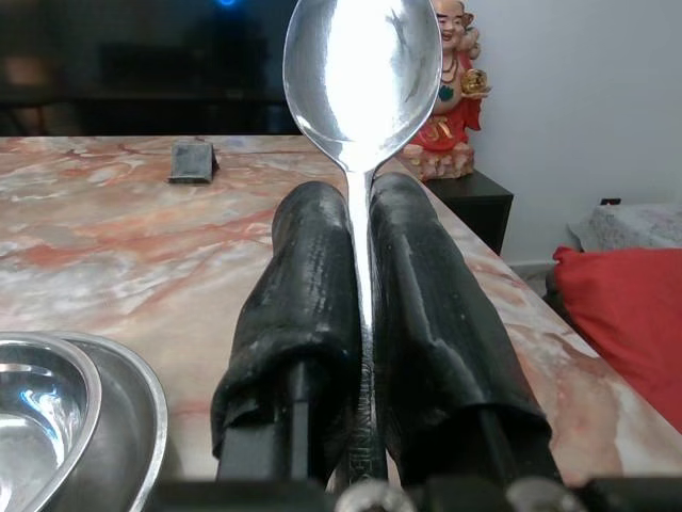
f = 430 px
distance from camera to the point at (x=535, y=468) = 6 cm
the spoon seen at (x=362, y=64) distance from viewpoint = 11 cm
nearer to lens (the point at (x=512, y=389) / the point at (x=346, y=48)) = the point at (x=512, y=389)
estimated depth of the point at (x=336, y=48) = 11 cm
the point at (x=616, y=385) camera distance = 27 cm
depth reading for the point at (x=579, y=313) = 66 cm
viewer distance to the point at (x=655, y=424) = 24 cm
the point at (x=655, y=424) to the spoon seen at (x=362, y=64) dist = 26 cm
